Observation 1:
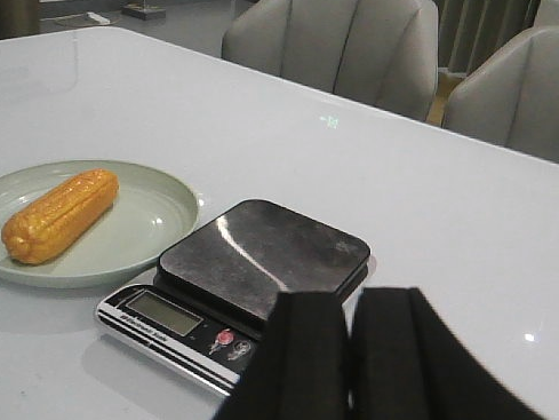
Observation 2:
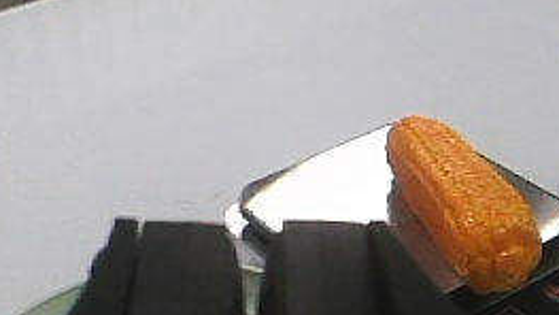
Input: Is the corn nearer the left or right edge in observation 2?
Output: right
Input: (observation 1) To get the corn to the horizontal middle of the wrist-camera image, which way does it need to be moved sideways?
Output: right
